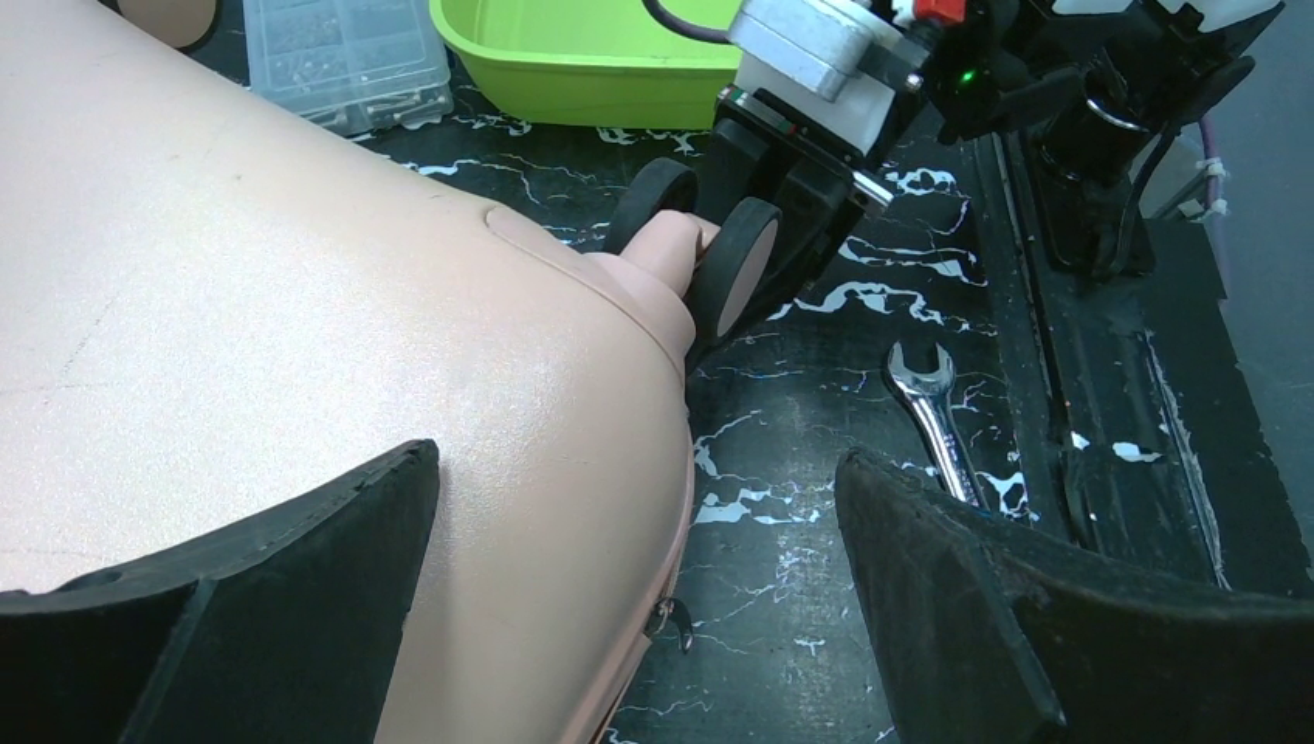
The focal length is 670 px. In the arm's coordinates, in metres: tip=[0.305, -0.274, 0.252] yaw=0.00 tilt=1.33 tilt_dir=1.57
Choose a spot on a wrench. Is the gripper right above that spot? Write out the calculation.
Wrench: pixel (924, 388)
Where the gripper would land: (632, 481)
Gap right in the image ≈ 0.181 m
Gap up in the image ≈ 0.127 m
Image right, in the arm's axes = (cos(yaw), sin(yaw)) = (cos(0.00), sin(0.00)) = (1.000, 0.000)
Image up, in the arm's axes = (-sin(yaw), cos(yaw)) = (0.000, 1.000)
Move = gap right × image right + gap up × image up = 0.181 × (1.000, 0.000) + 0.127 × (0.000, 1.000) = (0.181, 0.127) m
Target = tip + move = (0.305, -0.274) + (0.181, 0.127) = (0.486, -0.147) m
Distance to move = √(0.181² + 0.127²) = 0.221 m
Lined up (within 0.02 m)? 0.221 ≥ 0.02, so no
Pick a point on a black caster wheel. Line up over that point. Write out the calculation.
Black caster wheel: pixel (663, 186)
Where the gripper would land: (632, 481)
Gap right in the image ≈ 0.009 m
Gap up in the image ≈ 0.109 m
Image right, in the arm's axes = (cos(yaw), sin(yaw)) = (cos(0.00), sin(0.00)) = (1.000, 0.000)
Image up, in the arm's axes = (-sin(yaw), cos(yaw)) = (0.000, 1.000)
Move = gap right × image right + gap up × image up = 0.009 × (1.000, 0.000) + 0.109 × (0.000, 1.000) = (0.009, 0.109) m
Target = tip + move = (0.305, -0.274) + (0.009, 0.109) = (0.314, -0.165) m
Distance to move = √(0.009² + 0.109²) = 0.109 m
Lined up to begin with (within 0.02 m)? 0.109 ≥ 0.02, so no
